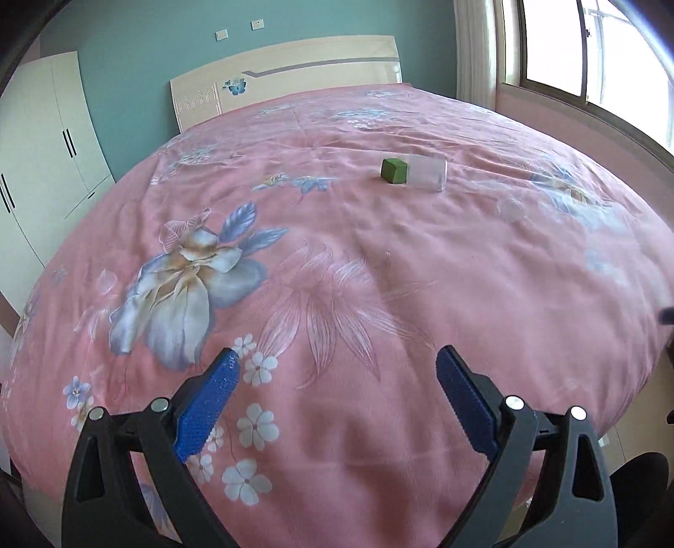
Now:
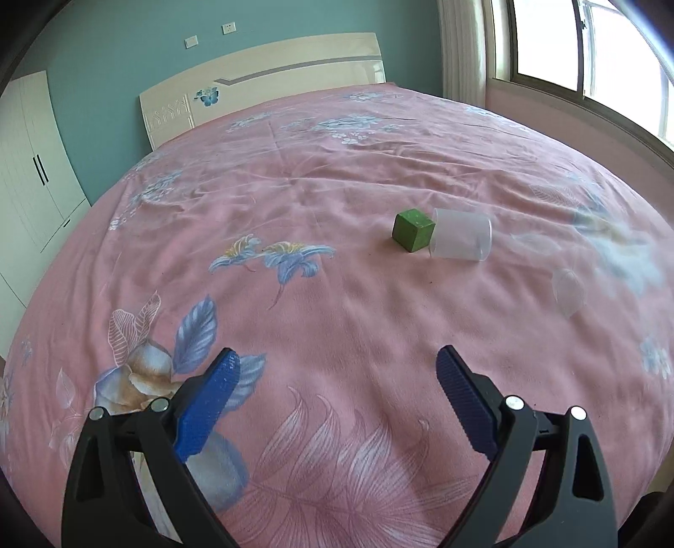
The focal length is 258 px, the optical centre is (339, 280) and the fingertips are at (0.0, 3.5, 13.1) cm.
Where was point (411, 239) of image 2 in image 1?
[392, 174]
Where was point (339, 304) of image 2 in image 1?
[340, 204]
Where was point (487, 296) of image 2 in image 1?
[443, 207]
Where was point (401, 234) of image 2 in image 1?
[386, 172]
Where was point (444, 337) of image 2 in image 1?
[408, 221]
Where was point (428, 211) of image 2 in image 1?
[405, 158]
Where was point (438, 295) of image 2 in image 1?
[407, 203]
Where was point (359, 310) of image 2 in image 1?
[353, 207]
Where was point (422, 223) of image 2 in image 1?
[399, 164]
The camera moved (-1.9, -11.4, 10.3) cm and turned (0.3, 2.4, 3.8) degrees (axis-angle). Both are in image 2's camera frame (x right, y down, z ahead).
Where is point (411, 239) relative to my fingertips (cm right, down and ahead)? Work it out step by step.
Same point in image 1: (392, 174)
Lens distortion: too large to triangulate
Depth ≈ 24.2 cm
Right of the camera ≈ 7.0 cm
Down from the camera ≈ -3.9 cm
Offset = (right, down, depth) - fingertips = (7.0, -3.9, 24.2) - (0.0, 3.5, 13.1) = (7.0, -7.4, 11.1) cm
Between the fingers? no
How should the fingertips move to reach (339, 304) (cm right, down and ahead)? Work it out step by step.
Same point in image 1: (340, 204)
Lens distortion: small
Without the rotation = (340, 204) rotated by (-0.3, -2.4, -3.8) degrees = (324, 206)
Shift in y = 206 - 304 = -98 px
Pixels from centre = 206 - 280 = -74 px
Depth = (focal length · move down - pixels from centre · move ahead) / shift = (258 · (-11.4) - (-74) · 10.3) / (-98) = (-2941.2 - (-762.2)) / (-98) = -2179 / (-98) = 22.2 cm
Right of the camera = (x - centre x) · depth / focal length = (339 - 339) · 22.2 / 258 = 0.0 cm
Down from the camera = (y - centre y) · depth / focal length = (304 - 280) · 22.2 / 258 = 2.1 cm
Offset = (right, down, depth) - fingertips = (0.0, 2.1, 22.2) - (0.0, 3.5, 13.1) = (0.0, -1.4, 9.1) cm
Between the fingers? no
